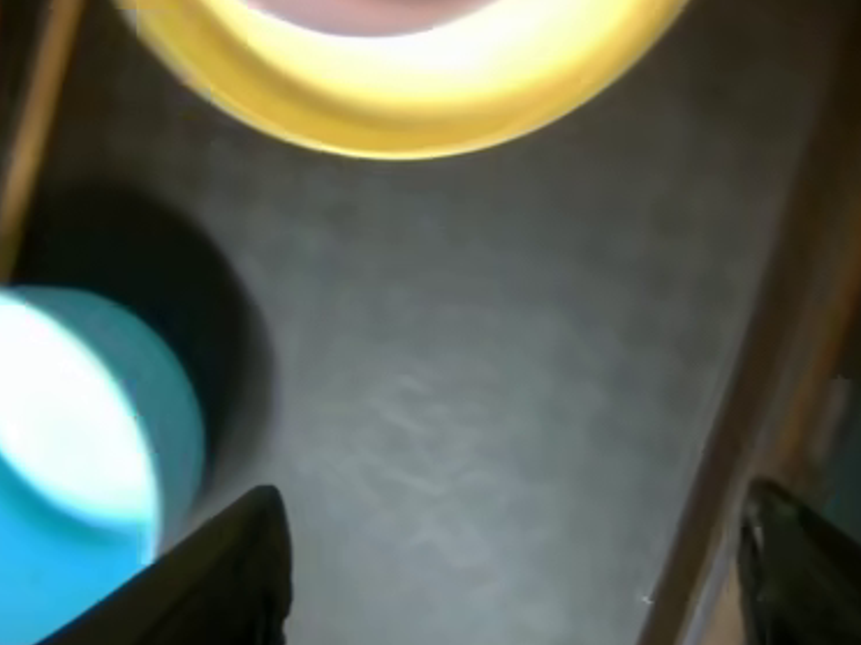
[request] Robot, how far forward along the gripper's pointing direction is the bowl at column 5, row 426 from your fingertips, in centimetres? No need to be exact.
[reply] About 15 cm, forward only.
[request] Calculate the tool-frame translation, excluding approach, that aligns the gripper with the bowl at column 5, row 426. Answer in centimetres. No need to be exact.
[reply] Go 18 cm to the left and 9 cm down.
